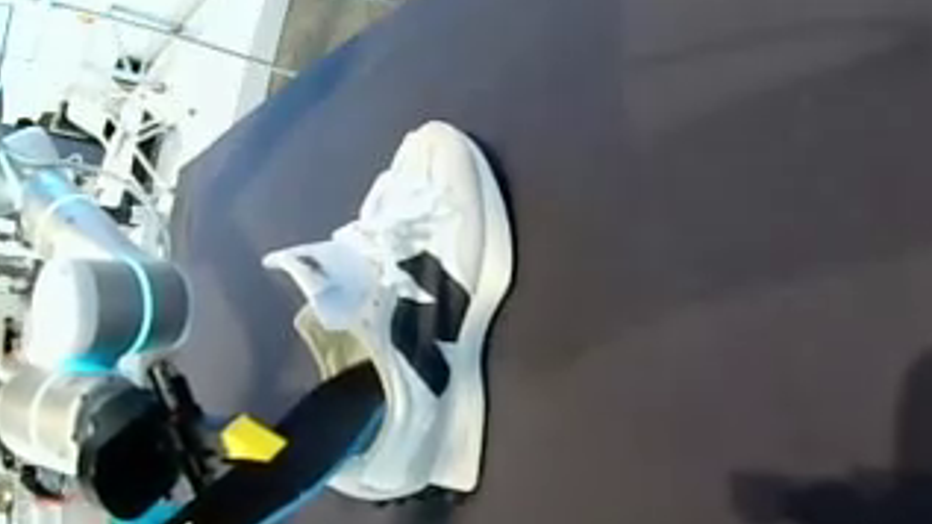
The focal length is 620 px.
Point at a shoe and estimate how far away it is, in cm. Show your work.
Position in the image: (407, 289)
Opposite edges: (371, 187), (461, 489)
Apparent size = sqrt((461 - 371)^2 + (489 - 187)^2) = 315 px
Real size: about 22.8 cm
Distance = focal length * real size / apparent size = 620 * 22.8 / 315 = 44.9 cm
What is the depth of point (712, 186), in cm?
34.6
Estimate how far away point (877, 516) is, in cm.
25.5
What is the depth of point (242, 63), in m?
2.839
